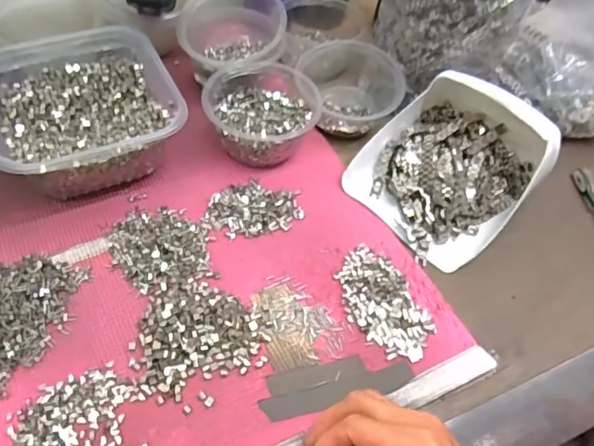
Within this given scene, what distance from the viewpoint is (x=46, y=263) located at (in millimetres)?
425

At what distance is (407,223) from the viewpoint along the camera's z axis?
515 millimetres

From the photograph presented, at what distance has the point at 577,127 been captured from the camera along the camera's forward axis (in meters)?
0.61

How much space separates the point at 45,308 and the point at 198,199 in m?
0.17

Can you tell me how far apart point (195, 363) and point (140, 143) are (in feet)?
0.66

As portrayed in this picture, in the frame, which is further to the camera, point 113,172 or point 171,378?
point 113,172

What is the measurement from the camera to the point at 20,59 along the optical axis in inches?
19.74

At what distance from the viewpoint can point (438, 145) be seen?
21.23 inches

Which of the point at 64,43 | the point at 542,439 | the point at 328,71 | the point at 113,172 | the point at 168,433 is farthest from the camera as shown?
the point at 328,71

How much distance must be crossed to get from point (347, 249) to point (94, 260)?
8.97 inches

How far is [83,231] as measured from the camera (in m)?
0.46

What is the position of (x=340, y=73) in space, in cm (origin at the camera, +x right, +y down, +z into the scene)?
(5.4, -18.8, 65.7)

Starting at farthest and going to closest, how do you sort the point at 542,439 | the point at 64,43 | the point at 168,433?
the point at 64,43, the point at 542,439, the point at 168,433

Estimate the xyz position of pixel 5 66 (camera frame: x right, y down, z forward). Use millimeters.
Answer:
(-289, -155, 492)

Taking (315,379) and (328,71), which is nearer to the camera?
(315,379)

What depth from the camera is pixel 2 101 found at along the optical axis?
1.580 feet

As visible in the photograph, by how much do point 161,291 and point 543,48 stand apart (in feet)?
1.66

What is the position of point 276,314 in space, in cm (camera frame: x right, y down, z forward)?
(-1.7, 7.7, 43.2)

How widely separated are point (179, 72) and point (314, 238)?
0.27m

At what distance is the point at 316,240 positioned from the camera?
1.597 feet

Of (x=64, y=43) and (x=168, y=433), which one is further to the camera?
(x=64, y=43)

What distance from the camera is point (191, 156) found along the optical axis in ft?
1.74

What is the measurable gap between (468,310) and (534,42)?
1.128ft
